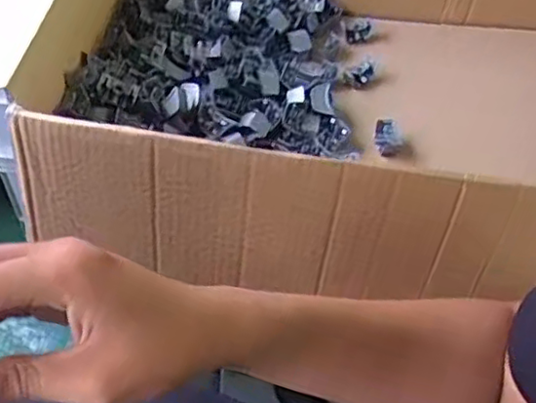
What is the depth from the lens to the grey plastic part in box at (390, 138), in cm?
66.5
